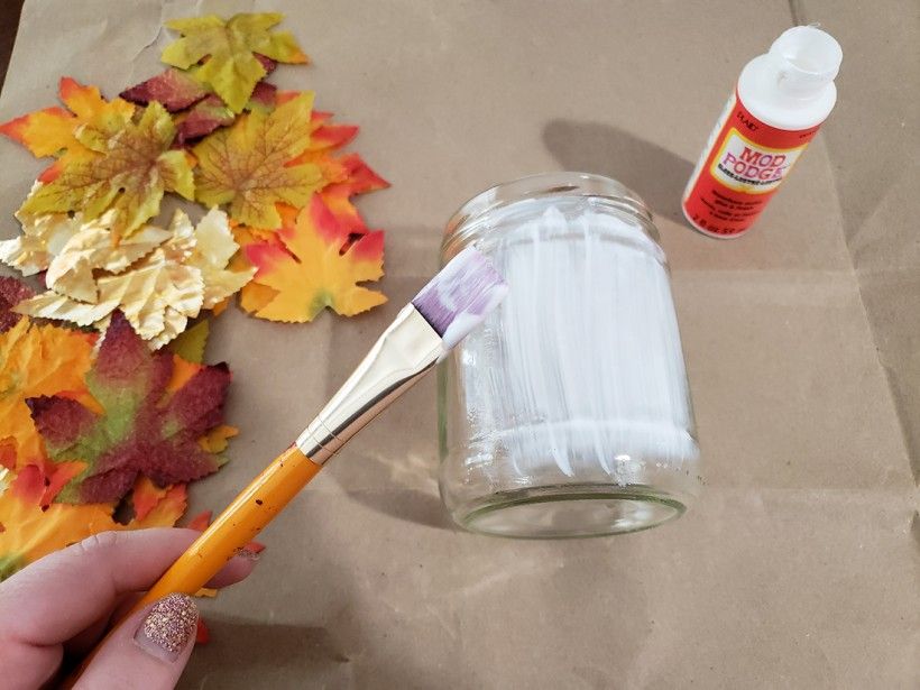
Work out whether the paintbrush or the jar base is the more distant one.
jar base
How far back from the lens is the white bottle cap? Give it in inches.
14.5
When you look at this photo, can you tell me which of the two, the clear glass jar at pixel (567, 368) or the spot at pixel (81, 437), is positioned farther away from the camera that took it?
spot at pixel (81, 437)
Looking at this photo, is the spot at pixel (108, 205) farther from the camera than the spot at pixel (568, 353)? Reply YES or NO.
YES.
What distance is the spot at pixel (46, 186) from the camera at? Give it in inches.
17.1
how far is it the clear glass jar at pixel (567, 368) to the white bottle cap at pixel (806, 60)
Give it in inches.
5.3
